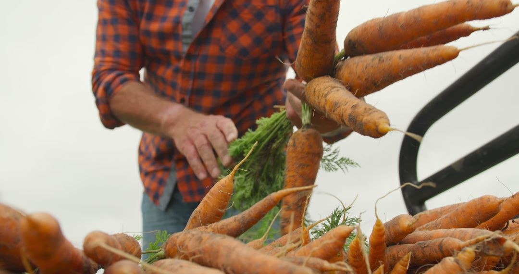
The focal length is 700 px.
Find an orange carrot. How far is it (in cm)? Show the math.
Pixel: (389, 67)
Endpoints: (338, 79), (459, 50)
Apparent size = sqrt((459 - 338)**2 + (79 - 50)**2) = 124 px
True size ~ 16.5 cm
Distance = focal length * true size / apparent size = 700 * 16.5 / 124 = 93.1 cm
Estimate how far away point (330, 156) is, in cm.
113.3
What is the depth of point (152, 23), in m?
1.31
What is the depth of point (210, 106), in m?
1.32
